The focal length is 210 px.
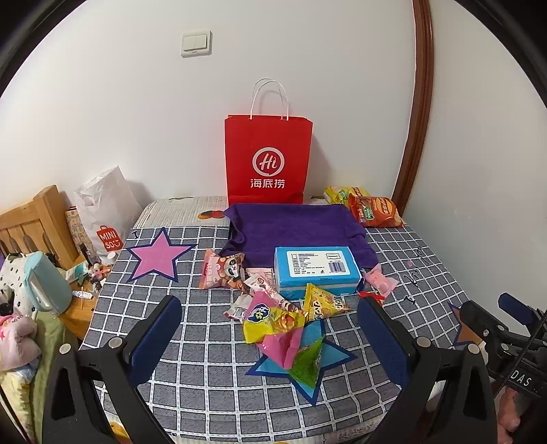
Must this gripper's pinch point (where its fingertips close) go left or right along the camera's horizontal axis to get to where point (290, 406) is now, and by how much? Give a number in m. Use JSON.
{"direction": "right", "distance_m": 0.030}

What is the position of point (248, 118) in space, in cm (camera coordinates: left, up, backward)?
(5.5, 31.5, -48.9)

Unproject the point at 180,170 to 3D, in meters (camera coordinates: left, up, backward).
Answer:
(0.292, 0.220, -0.623)

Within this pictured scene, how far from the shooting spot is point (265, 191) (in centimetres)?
59.4

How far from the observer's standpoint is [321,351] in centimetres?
29.4

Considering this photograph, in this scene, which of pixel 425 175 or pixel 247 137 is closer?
pixel 247 137

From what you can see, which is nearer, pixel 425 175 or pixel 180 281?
pixel 180 281

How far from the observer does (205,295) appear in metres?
0.375

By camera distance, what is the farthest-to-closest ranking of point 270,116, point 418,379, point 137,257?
point 270,116, point 137,257, point 418,379

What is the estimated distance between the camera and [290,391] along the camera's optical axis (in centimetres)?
24.5

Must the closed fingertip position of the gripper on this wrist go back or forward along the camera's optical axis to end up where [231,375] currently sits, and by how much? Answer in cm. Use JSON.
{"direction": "forward", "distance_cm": 12.6}

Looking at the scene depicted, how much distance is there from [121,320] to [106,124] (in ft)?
2.014

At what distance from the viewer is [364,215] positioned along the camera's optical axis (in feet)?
1.888

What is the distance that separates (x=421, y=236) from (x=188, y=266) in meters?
0.838

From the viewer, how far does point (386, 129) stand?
0.624 metres

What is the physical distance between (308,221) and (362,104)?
0.459 meters

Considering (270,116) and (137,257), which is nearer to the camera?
(137,257)

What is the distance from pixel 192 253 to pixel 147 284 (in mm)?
130

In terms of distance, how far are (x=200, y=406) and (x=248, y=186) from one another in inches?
20.92

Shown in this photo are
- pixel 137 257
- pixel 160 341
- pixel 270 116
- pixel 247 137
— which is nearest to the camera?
pixel 160 341

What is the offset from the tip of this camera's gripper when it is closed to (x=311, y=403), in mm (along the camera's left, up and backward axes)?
(-61, -202, -96)

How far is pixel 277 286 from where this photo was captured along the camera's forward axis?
1.254 feet

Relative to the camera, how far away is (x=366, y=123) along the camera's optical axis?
60.5cm

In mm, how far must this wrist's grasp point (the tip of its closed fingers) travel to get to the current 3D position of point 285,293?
250

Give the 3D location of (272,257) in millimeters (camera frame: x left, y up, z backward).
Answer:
(-6, -41, -433)

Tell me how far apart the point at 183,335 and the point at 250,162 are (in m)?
0.439

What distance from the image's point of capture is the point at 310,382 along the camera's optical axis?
0.242 m
